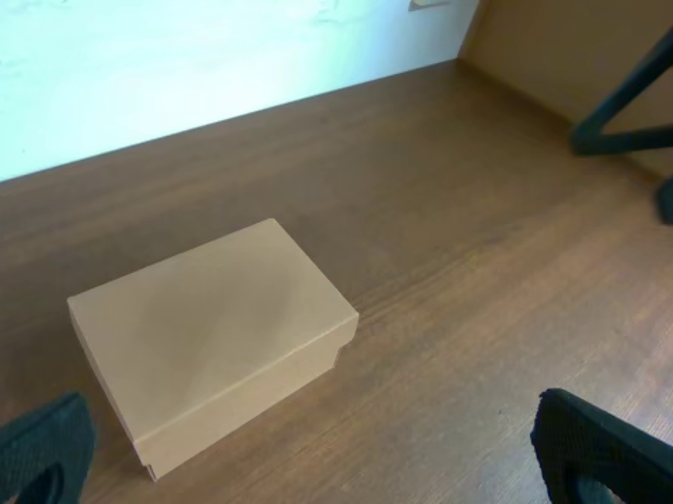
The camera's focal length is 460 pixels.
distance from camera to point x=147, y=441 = 298mm
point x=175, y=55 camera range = 599mm
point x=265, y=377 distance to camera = 354mm
